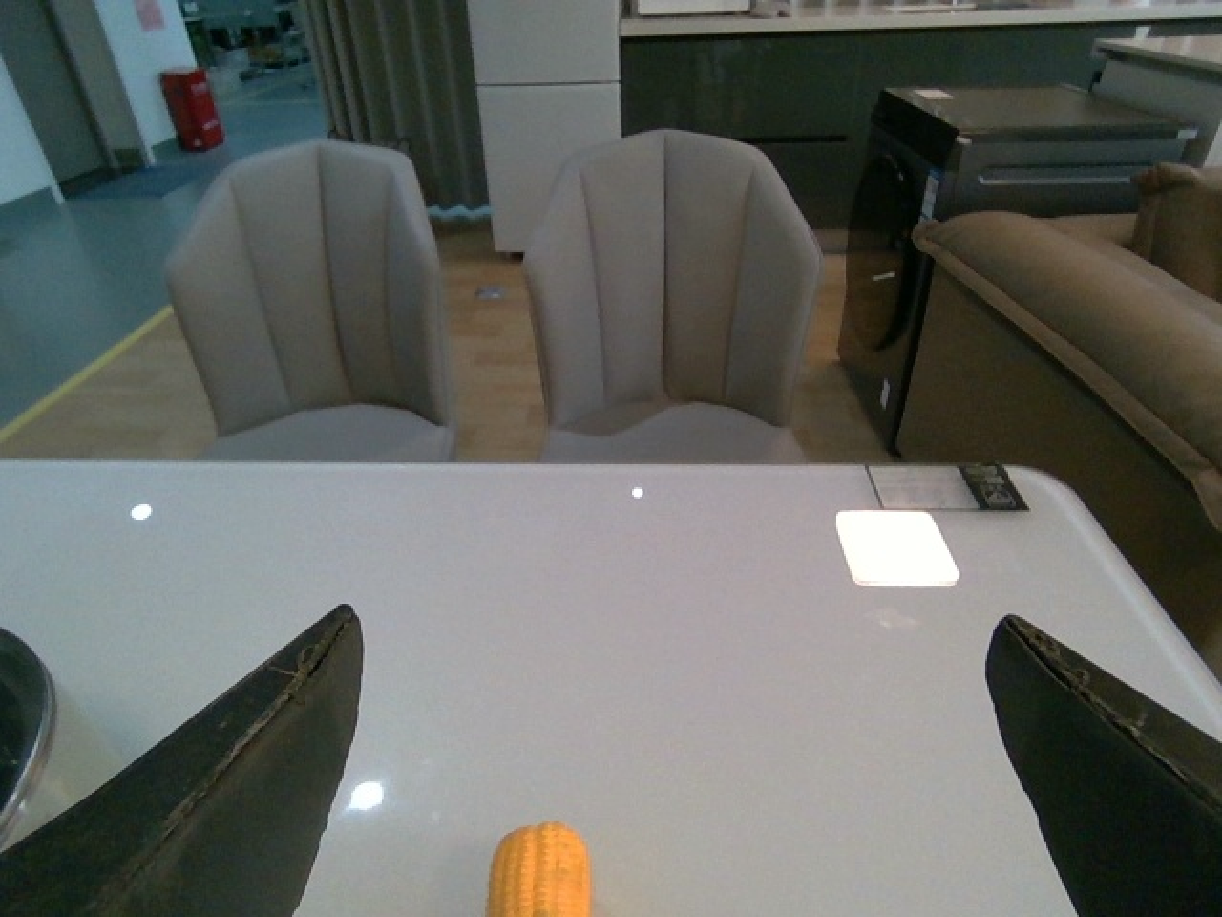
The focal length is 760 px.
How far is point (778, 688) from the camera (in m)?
0.542
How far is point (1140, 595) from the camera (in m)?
0.620
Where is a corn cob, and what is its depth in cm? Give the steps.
Location: (541, 864)
Edges: (491, 869), (589, 869)
Size in pixels = 589 - 491 = 98 px
True size ≈ 4.9 cm
Distance = focal length × true size / size in pixels = 760 × 4.9 / 98 = 38.0 cm
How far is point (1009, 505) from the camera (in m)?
0.708
